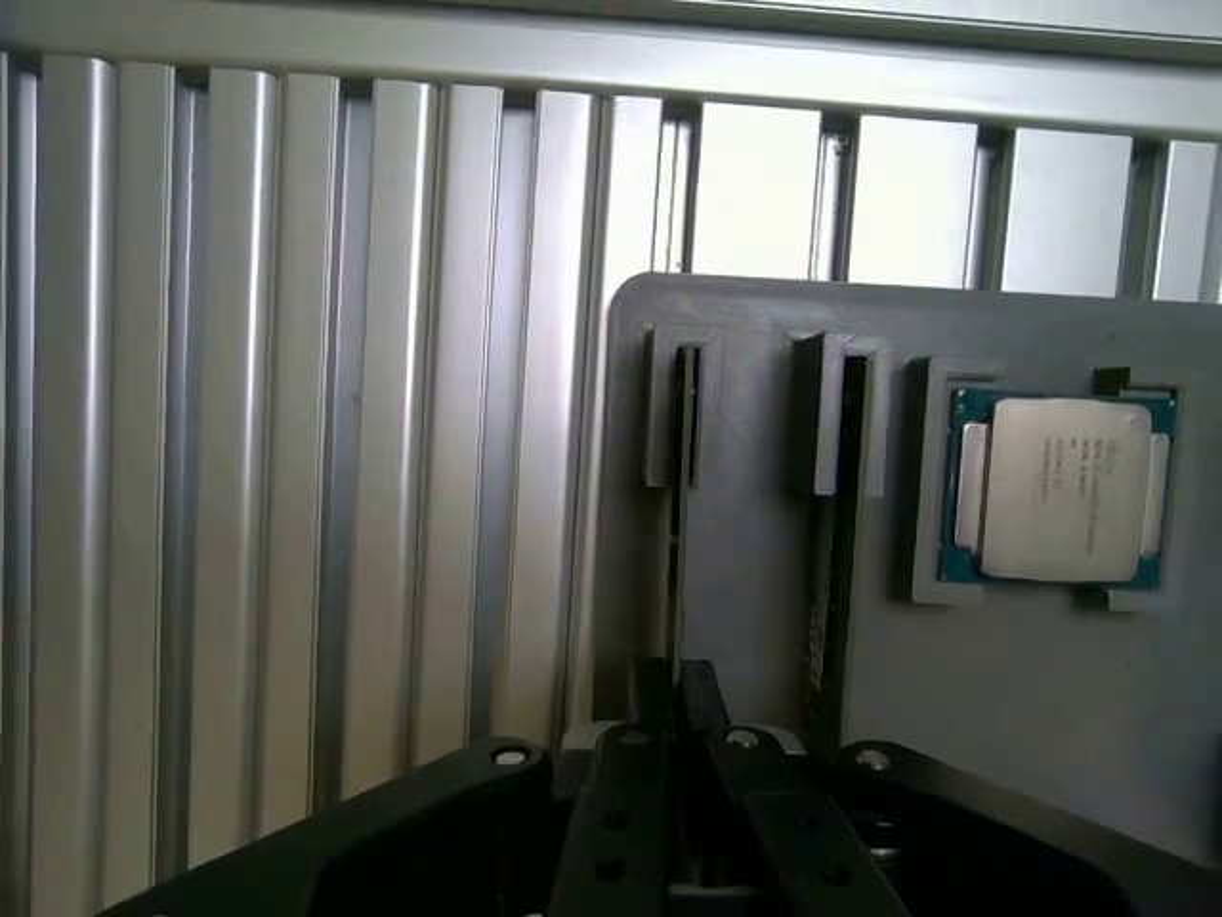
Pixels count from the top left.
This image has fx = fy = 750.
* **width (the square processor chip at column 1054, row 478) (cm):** 5.1
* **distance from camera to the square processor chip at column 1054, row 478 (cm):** 16.9
